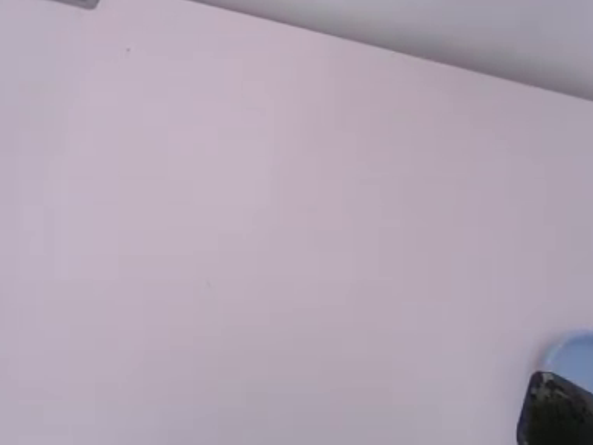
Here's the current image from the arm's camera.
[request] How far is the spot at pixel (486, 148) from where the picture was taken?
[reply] Approx. 0.419 m.
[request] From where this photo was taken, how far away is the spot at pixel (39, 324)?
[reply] Approx. 0.311 m.
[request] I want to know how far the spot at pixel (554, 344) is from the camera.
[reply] Approx. 0.361 m.
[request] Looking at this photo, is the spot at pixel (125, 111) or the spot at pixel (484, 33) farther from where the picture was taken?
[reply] The spot at pixel (484, 33).
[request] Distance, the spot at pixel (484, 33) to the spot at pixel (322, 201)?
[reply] Approx. 0.183 m.
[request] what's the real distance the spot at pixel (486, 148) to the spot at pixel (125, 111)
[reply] Approx. 0.238 m.
